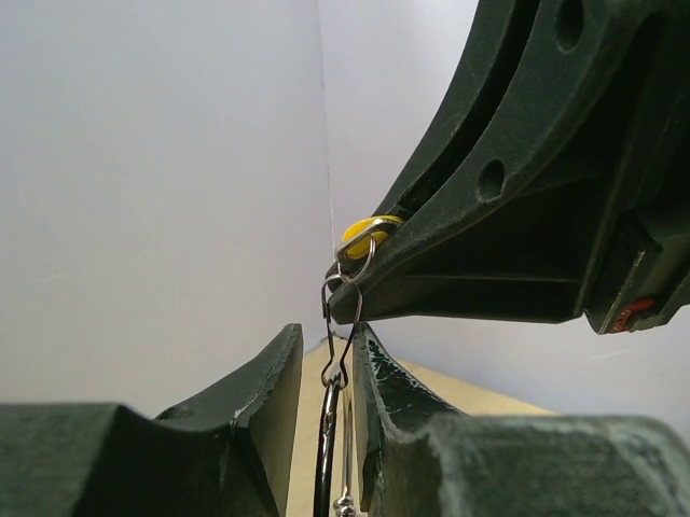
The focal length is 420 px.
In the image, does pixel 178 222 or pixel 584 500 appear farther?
pixel 178 222

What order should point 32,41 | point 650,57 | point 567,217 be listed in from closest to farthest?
1. point 650,57
2. point 567,217
3. point 32,41

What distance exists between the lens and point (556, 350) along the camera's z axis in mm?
670

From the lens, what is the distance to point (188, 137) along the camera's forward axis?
2.059 ft

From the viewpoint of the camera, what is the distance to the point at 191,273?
66.5cm

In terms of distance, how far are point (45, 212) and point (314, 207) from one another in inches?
18.40

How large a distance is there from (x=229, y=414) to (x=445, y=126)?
87mm

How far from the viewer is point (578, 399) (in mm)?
667

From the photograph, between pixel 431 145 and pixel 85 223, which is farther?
pixel 85 223

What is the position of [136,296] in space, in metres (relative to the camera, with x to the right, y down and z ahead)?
(-0.309, 0.050, 0.603)

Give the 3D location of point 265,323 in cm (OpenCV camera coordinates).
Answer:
(-16.2, 11.8, 80.5)

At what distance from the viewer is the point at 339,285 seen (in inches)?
5.68

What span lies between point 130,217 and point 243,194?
0.193 m

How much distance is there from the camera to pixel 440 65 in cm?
67.5

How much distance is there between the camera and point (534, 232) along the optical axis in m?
0.117

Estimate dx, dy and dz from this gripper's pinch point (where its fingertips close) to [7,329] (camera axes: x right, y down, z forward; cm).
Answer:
(-39.7, 5.4, 34.1)

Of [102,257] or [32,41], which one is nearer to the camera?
[32,41]

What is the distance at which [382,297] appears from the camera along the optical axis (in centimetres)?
13.9

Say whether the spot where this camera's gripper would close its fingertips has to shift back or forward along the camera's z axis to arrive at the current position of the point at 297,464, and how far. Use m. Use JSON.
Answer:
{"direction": "forward", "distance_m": 0.430}

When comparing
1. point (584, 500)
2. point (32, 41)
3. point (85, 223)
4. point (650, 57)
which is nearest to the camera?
point (584, 500)

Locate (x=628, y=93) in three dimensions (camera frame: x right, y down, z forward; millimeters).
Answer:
(46, -28, 69)

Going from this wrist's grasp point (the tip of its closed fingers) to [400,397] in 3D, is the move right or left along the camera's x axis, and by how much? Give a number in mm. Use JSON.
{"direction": "right", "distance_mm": 18}

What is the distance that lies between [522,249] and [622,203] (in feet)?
0.115

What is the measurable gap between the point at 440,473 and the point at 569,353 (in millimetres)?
719

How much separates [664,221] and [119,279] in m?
0.629

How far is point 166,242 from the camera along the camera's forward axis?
2.058 ft

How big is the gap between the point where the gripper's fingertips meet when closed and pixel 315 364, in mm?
702
